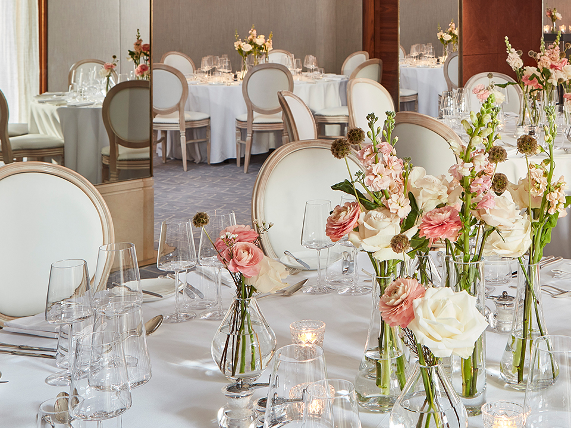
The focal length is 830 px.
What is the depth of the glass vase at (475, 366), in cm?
125.2
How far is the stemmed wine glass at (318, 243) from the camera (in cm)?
191.6
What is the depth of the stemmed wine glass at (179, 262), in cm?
174.5
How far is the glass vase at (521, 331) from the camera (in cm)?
133.6
